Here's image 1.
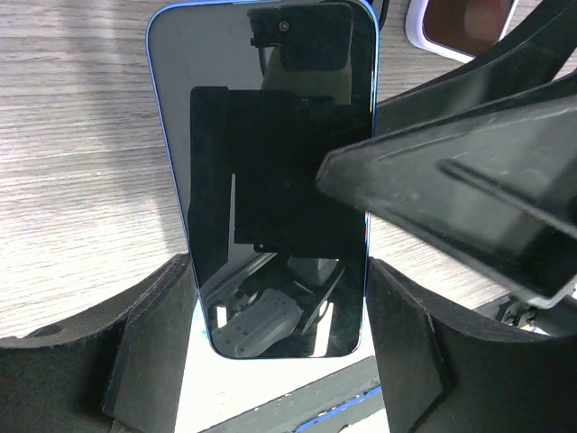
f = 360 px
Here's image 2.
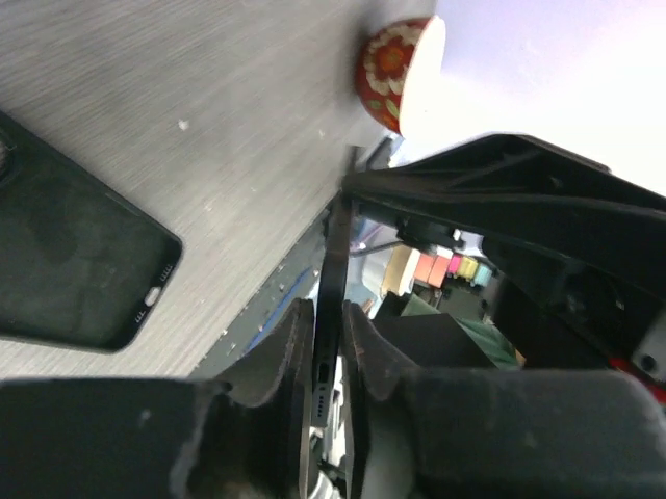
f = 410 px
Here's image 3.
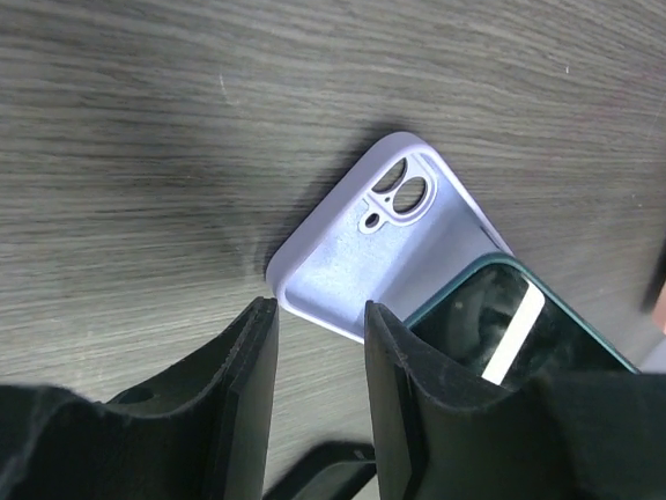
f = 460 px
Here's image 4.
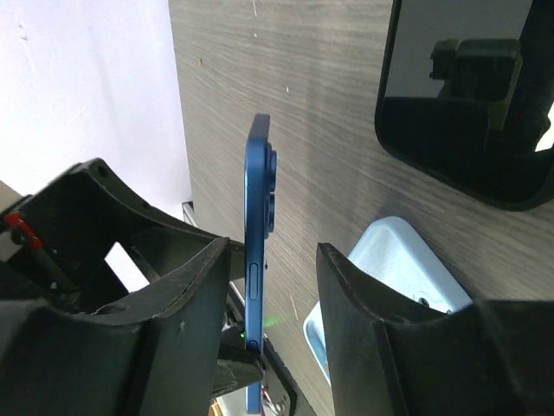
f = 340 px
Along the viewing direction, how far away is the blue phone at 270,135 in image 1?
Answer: 11.6 centimeters
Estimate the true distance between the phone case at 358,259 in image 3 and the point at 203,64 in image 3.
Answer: 9.4 centimeters
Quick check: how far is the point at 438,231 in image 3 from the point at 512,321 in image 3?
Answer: 4.7 centimeters
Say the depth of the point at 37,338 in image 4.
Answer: 3.5 centimeters
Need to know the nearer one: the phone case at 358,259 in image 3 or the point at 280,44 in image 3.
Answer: The point at 280,44 in image 3
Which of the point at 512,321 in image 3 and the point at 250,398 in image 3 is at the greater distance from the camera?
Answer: The point at 512,321 in image 3
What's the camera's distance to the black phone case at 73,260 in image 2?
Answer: 18.8 centimeters
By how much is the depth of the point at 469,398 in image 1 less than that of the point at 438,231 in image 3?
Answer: 13.0 centimeters
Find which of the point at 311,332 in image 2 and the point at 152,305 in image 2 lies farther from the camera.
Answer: The point at 152,305 in image 2
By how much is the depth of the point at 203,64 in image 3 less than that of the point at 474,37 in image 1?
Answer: 10.5 centimeters
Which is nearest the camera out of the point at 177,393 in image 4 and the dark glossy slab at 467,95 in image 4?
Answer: The point at 177,393 in image 4
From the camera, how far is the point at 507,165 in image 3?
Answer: 19.8 centimeters
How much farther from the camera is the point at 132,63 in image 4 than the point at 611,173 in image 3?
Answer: 23.1 centimeters
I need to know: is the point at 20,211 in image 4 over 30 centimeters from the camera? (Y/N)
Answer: N
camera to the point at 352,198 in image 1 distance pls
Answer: 11.1 centimeters
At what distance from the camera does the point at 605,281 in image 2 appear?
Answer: 15.6 centimeters
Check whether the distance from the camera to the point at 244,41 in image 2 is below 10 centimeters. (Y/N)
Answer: N
